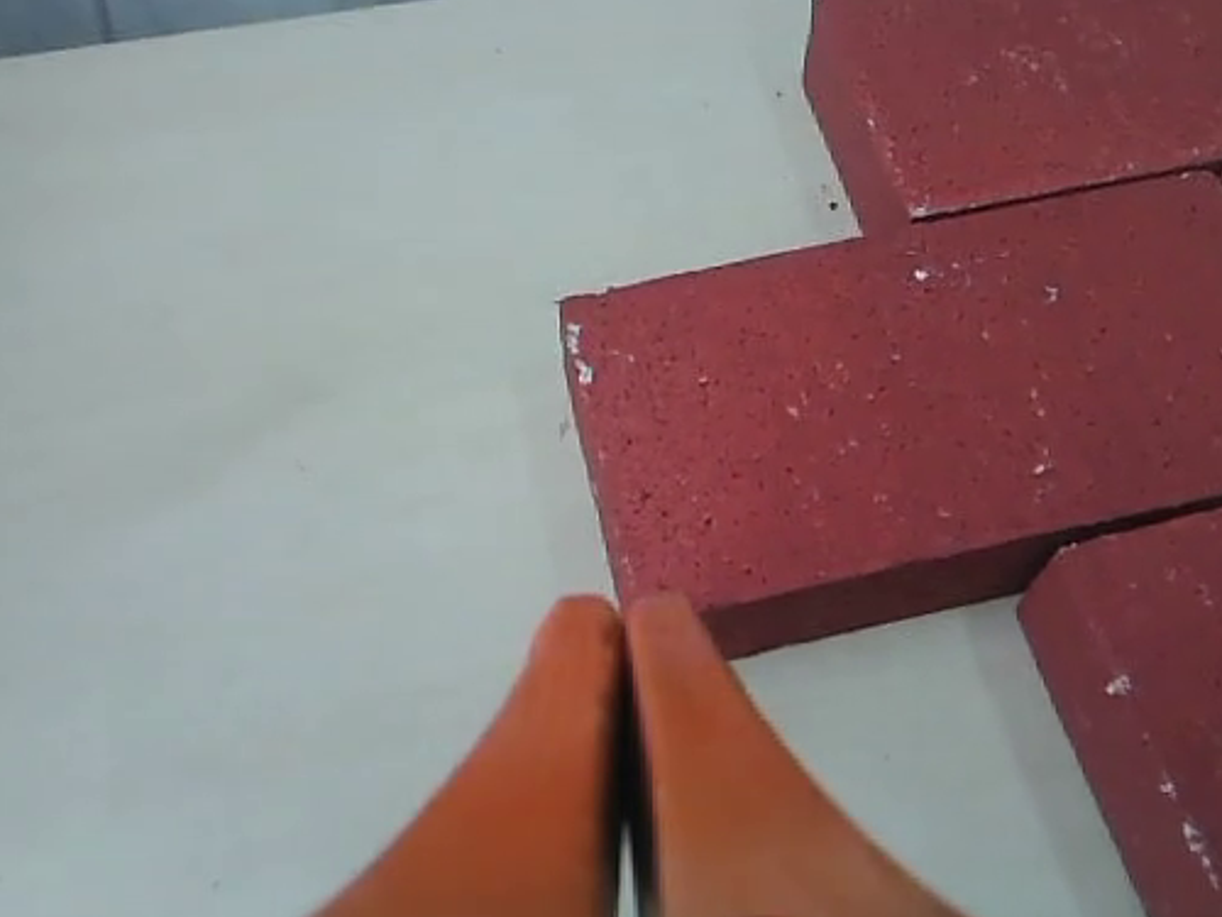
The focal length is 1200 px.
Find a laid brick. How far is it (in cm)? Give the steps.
Location: (844, 436)
Edges: (931, 226), (1014, 591)
Apparent size = √((1014 − 931)² + (591 − 226)²) = 374 px
Real size ≈ 12.7 cm
Distance from the camera = focal length × real size ÷ apparent size = 1200 × 12.7 ÷ 374 = 40.7 cm
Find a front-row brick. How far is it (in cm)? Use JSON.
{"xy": [1213, 646], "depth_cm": 33.8}
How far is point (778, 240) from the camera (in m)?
0.483
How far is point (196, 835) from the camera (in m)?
0.367
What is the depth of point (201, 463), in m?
0.435
